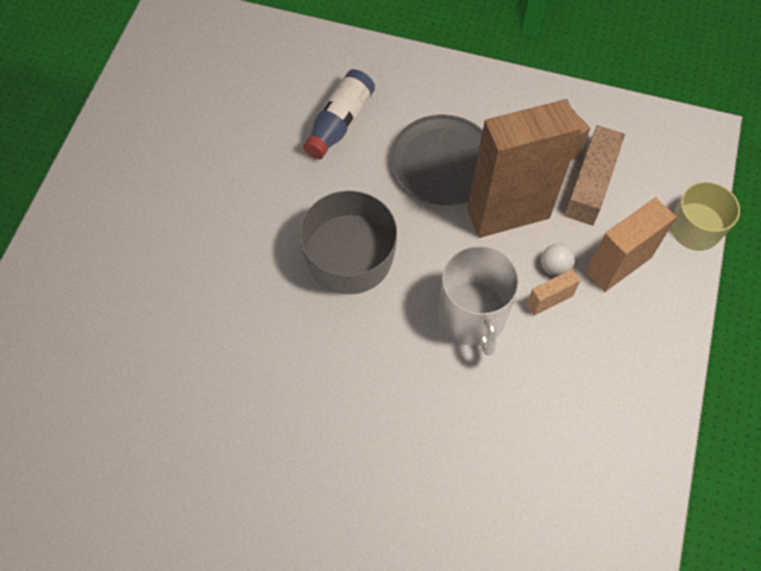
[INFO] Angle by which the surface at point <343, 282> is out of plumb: 3°
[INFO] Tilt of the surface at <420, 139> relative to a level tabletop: 2°
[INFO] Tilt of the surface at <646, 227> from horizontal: 1°
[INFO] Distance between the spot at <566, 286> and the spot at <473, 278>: 4 inches
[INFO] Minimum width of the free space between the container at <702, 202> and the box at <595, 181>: 3 inches
